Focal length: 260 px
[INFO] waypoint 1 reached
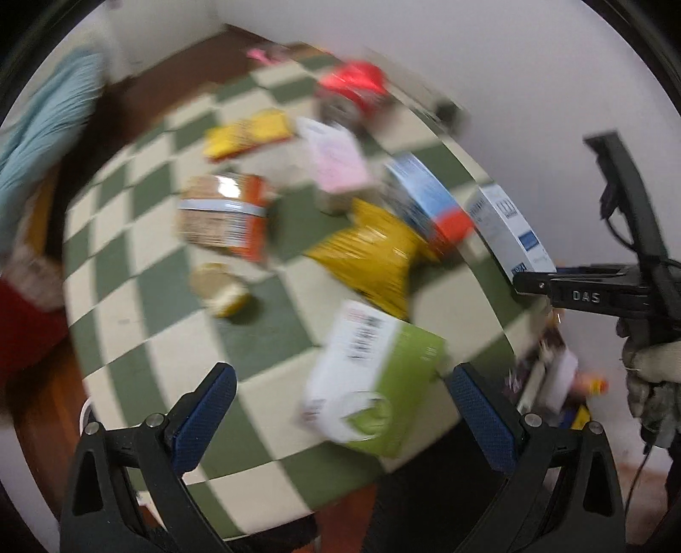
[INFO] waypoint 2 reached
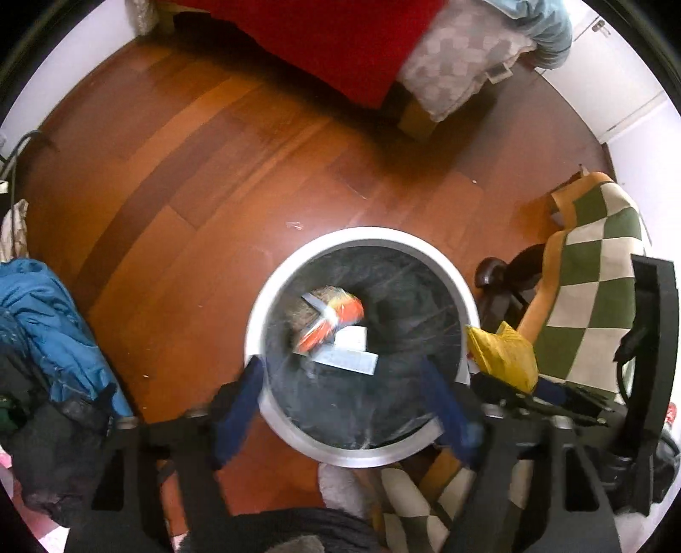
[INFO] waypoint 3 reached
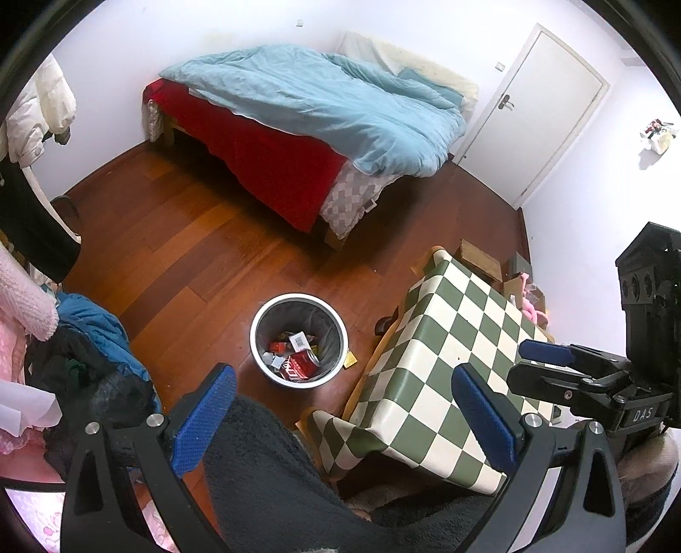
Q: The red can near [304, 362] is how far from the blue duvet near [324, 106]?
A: around 0.832 m
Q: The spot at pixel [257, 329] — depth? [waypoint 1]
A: around 0.215 m
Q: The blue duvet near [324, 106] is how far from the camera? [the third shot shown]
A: around 0.733 m
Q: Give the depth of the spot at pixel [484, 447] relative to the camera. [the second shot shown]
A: around 0.068 m
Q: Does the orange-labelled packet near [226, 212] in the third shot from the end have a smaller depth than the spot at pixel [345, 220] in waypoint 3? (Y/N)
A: Y
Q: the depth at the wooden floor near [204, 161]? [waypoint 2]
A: around 0.517 m
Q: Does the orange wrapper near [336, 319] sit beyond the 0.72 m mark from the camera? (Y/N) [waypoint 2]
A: N
